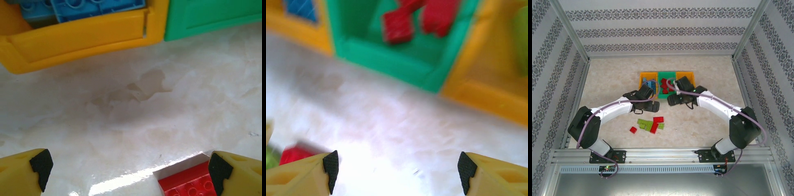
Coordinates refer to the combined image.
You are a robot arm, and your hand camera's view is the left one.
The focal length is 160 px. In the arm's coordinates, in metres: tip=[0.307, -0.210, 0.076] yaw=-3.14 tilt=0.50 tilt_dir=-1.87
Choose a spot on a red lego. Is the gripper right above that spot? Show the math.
Red lego: at (186, 184)
Where the gripper would land: (118, 135)
Offset right in the image ≈ 0.061 m
Offset up in the image ≈ -0.043 m
Image right, in the arm's axes = (cos(yaw), sin(yaw)) = (cos(-3.14), sin(-3.14)) = (-1.000, -0.002)
Image up, in the arm's axes = (-sin(yaw), cos(yaw)) = (0.002, -1.000)
Move = offset right * image right + offset up * image up = 0.061 * (-1.000, -0.002) + (-0.043) * (0.002, -1.000) = (-0.061, 0.043) m
New position = tip + move = (0.307, -0.210) + (-0.061, 0.043) = (0.246, -0.167) m
Length of the move = sqrt((-0.061)^2 + 0.043^2) = 0.075 m
Lined up (within 0.02 m)? 0.075 >= 0.02, so no
